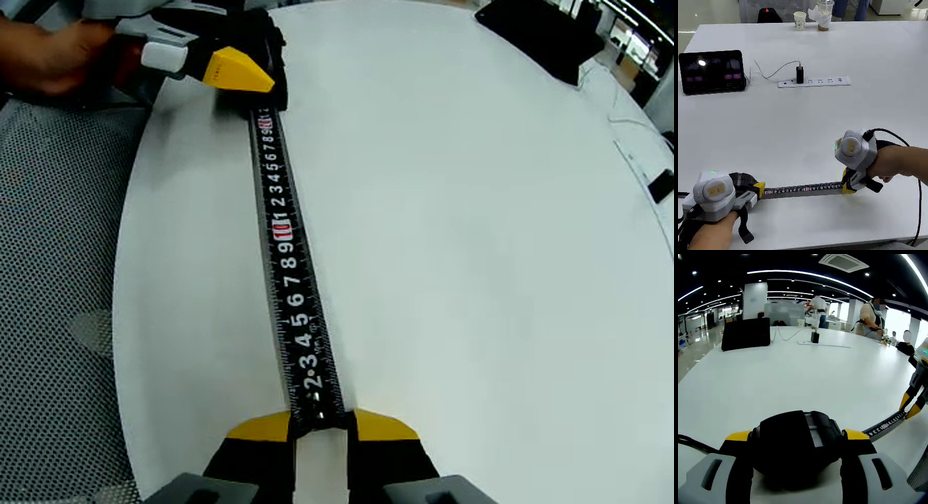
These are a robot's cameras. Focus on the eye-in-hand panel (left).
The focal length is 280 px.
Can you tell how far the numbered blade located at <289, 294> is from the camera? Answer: 12.5 centimeters
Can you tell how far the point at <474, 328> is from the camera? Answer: 13.7 centimeters
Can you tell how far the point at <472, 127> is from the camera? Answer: 19.8 centimeters
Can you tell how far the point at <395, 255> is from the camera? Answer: 15.5 centimeters
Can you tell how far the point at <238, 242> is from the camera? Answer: 16.1 centimeters
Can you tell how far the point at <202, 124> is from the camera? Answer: 21.0 centimeters
